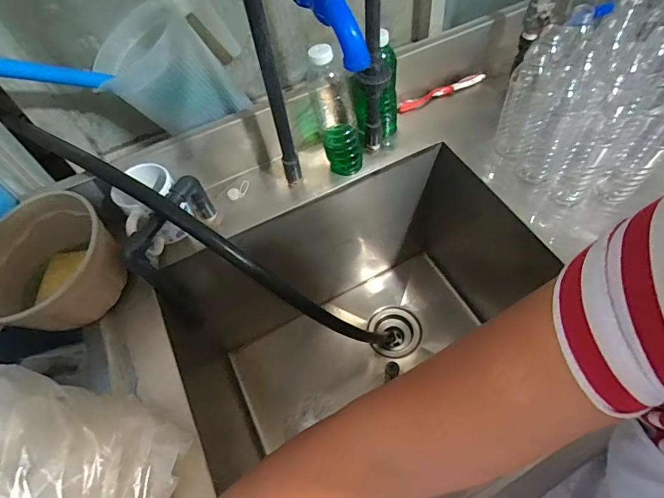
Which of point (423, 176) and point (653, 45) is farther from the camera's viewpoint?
point (423, 176)

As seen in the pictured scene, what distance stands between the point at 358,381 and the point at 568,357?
67.5 centimetres

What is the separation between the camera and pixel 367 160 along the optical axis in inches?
27.50

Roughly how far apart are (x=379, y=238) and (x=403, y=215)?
0.243ft

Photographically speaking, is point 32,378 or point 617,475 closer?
point 617,475

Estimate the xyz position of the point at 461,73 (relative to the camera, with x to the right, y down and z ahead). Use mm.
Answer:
(245, -332, 763)

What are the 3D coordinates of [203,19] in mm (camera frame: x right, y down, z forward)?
(-187, -338, 613)

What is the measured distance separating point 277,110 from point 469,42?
39.2 centimetres

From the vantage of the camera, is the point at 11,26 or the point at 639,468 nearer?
the point at 639,468

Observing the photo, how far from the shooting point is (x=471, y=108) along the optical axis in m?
0.748

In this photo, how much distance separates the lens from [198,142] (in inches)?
24.63

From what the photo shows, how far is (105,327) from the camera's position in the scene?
22.13 inches

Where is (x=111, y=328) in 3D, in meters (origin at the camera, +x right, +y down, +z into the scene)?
(-0.293, 0.106, 0.563)

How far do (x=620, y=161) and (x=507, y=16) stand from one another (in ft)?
1.076

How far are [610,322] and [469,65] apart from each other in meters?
0.690

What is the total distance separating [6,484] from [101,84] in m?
0.461

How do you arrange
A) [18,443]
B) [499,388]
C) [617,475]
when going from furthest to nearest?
[18,443], [617,475], [499,388]

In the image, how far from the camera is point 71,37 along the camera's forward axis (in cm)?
58.7

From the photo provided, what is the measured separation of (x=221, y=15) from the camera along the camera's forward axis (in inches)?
25.30

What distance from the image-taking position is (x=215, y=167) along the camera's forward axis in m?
0.663

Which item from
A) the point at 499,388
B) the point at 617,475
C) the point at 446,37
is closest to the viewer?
the point at 499,388

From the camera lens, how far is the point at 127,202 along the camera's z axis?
569 millimetres

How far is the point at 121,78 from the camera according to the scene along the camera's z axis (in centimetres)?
55.7
